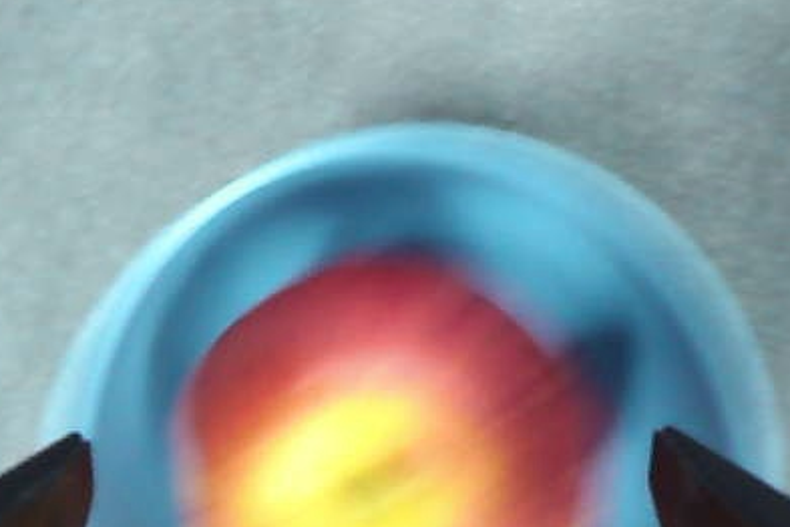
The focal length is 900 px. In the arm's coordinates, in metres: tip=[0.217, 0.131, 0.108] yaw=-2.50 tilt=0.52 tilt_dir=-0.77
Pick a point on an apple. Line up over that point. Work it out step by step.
Apple: at (384, 445)
Going straight down, the gripper lands at: (389, 446)
Gap right in the image: about -0.001 m
Gap up in the image: about -0.001 m
Image right, in the arm's axes = (cos(yaw), sin(yaw)) = (cos(-2.50), sin(-2.50)) = (-0.801, -0.598)
Image up, in the arm's axes = (-sin(yaw), cos(yaw)) = (0.598, -0.801)
Move = gap right * image right + gap up * image up = -0.001 * (-0.801, -0.598) + (-0.001) * (0.598, -0.801) = (0.000, 0.001) m
New position = tip + move = (0.217, 0.131) + (0.000, 0.001) = (0.217, 0.132) m
Distance to move = sqrt(0.000^2 + 0.001^2) = 0.001 m
Lined up already (within 0.02 m)? 0.001 < 0.02, so yes
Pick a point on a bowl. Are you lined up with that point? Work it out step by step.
Bowl: at (567, 246)
Going straight down, the gripper lands at: (389, 446)
Gap right in the image: about 0.033 m
Gap up in the image: about 0.036 m
Image right, in the arm's axes = (cos(yaw), sin(yaw)) = (cos(-2.50), sin(-2.50)) = (-0.801, -0.598)
Image up, in the arm's axes = (-sin(yaw), cos(yaw)) = (0.598, -0.801)
Move = gap right * image right + gap up * image up = 0.033 * (-0.801, -0.598) + 0.036 * (0.598, -0.801) = (-0.005, -0.049) m
New position = tip + move = (0.217, 0.131) + (-0.005, -0.049) = (0.212, 0.082) m
Distance to move = sqrt((-0.005)^2 + (-0.049)^2) = 0.049 m
Lined up (within 0.02 m)? 0.049 >= 0.02, so no
